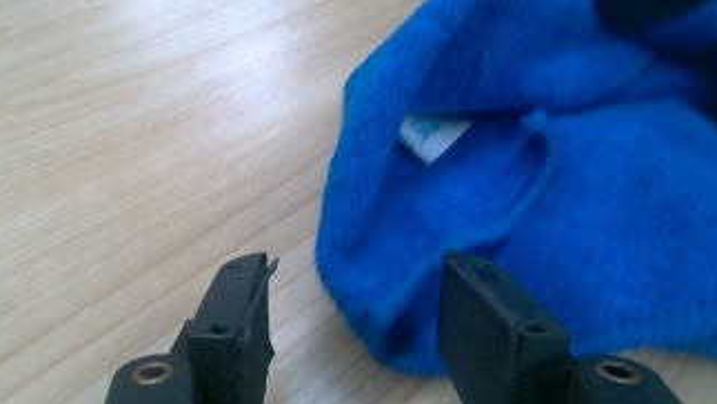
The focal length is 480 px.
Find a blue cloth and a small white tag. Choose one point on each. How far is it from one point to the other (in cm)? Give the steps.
Blue cloth: pixel (602, 185), depth ≈ 13.6 cm
Small white tag: pixel (429, 136), depth ≈ 14.8 cm
Gap across the image ≈ 4.9 cm
Depth gap = 14.8 - 13.6 = 1.2 cm
Distance = sqrt(gap across the image^2 + depth gap^2) = sqrt(4.9^2 + 1.2^2) = 5.0 cm
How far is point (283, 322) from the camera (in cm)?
13.2
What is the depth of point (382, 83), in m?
0.13
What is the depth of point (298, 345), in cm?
12.9
